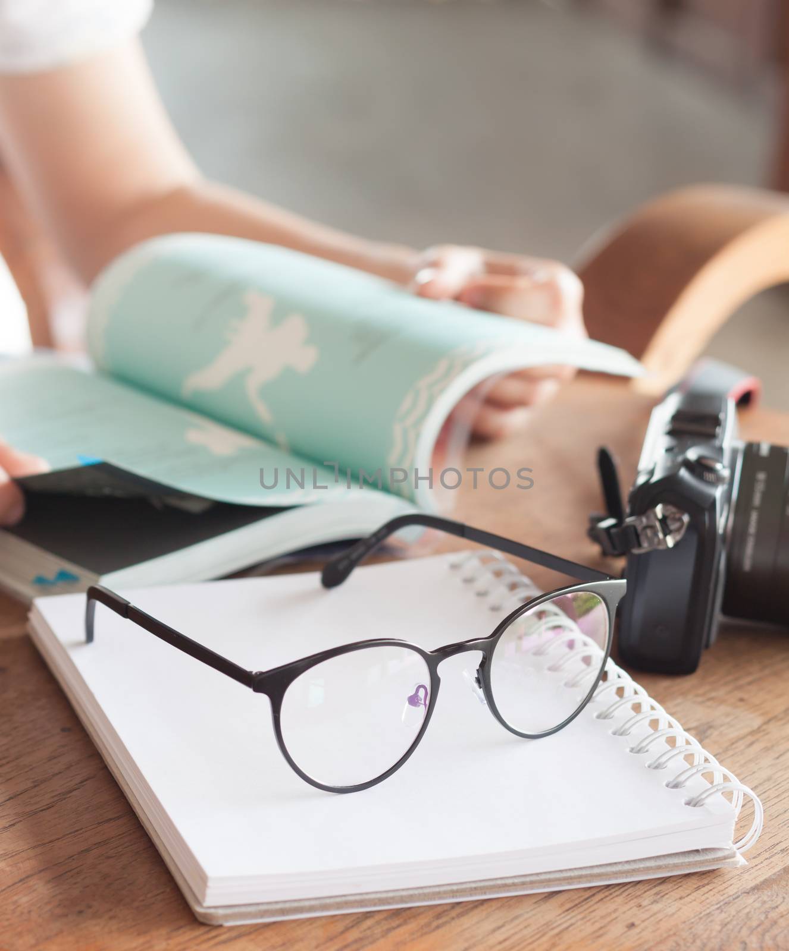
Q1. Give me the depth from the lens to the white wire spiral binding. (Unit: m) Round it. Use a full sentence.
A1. The white wire spiral binding lies at roughly 0.52 m from the camera.

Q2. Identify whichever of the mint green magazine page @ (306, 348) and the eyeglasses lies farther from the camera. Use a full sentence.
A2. Of the pair the mint green magazine page @ (306, 348) and the eyeglasses, the one farther out is the mint green magazine page.

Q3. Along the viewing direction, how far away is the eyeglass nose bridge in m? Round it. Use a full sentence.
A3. The distance between the lens and the eyeglass nose bridge is 0.50 m.

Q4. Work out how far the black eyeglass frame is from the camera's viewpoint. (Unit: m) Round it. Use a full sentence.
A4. The black eyeglass frame is at a depth of 0.50 m.

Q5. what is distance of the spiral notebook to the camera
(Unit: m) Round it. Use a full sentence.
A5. The distance between the lens and the spiral notebook is 0.47 m.

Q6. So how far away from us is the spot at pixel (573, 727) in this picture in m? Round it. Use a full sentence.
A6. Looking through the camera, the spot at pixel (573, 727) is about 0.51 m away.

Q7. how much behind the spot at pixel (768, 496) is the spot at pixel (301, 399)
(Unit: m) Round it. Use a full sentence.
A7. Relative to the camera, the spot at pixel (301, 399) is deeper than the spot at pixel (768, 496) by 0.09 m.

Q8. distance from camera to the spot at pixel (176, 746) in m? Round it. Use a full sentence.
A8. The z-distance from the camera to the spot at pixel (176, 746) is 0.49 m.

